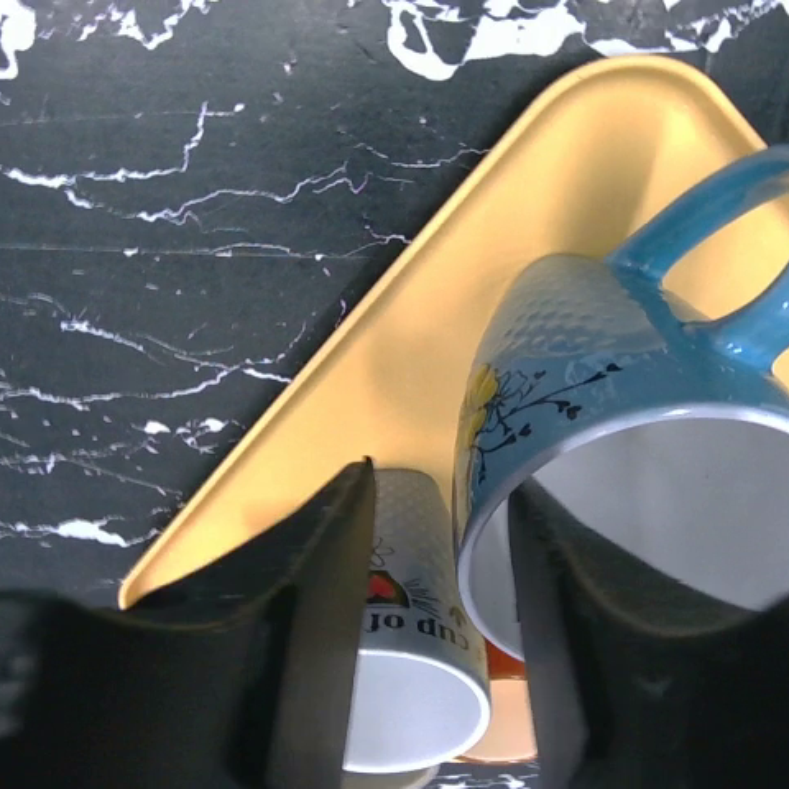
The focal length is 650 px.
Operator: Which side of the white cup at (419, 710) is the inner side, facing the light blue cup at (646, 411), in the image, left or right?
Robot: right
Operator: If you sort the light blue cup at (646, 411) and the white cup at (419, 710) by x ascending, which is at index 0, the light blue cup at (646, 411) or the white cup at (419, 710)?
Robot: the white cup
